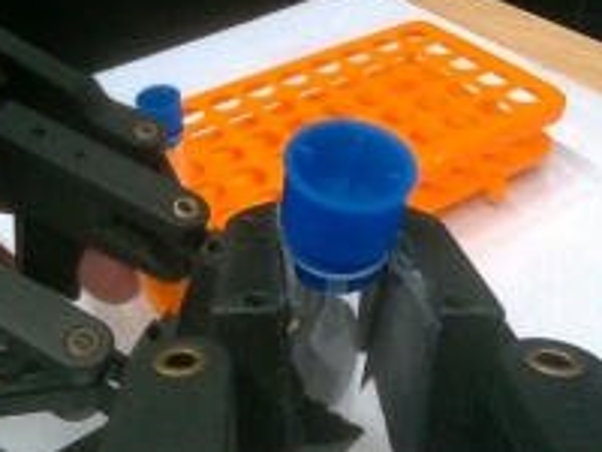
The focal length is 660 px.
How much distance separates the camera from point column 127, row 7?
1.137 m.

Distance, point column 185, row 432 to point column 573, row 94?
0.441 m.

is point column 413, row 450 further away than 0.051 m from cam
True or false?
True.

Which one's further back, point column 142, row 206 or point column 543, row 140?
Point column 543, row 140.

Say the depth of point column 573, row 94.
0.441 m.

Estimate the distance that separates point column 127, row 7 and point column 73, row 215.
1.103 m.

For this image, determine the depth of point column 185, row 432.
0.058 m.

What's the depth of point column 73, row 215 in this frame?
0.136 m.

